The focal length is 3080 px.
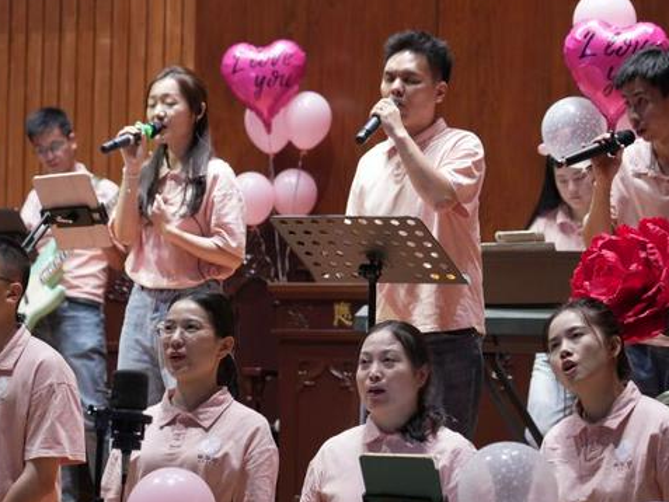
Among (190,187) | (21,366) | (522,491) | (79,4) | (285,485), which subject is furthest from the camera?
(79,4)

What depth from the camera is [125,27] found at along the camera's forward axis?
15.7 meters

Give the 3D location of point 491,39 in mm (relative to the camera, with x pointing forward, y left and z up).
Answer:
(13763, -700, 941)

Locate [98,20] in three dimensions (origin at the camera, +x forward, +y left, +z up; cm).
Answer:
(1578, 121, 118)

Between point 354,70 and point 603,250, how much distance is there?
25.5 feet

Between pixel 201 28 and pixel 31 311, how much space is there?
130 inches

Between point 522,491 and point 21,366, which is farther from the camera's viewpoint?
point 21,366

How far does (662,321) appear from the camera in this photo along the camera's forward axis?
21.5 ft

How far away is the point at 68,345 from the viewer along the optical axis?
1271cm

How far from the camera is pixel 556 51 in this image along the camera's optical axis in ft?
44.3

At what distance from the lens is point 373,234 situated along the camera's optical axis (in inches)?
308

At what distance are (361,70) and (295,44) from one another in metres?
0.37

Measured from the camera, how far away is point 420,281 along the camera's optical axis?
7.90 meters

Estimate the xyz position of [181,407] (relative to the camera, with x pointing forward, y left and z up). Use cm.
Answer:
(696, 35, -35)

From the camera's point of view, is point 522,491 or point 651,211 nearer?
point 522,491

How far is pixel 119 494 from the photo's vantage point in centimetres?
686

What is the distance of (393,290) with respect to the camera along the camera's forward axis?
8.35 m

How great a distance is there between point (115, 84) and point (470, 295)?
7694 millimetres

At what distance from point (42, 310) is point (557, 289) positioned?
10.1ft

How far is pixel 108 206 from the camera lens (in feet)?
40.3

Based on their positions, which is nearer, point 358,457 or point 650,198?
point 358,457

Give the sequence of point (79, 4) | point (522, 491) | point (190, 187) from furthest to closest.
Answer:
point (79, 4)
point (190, 187)
point (522, 491)

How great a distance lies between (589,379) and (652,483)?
268 millimetres
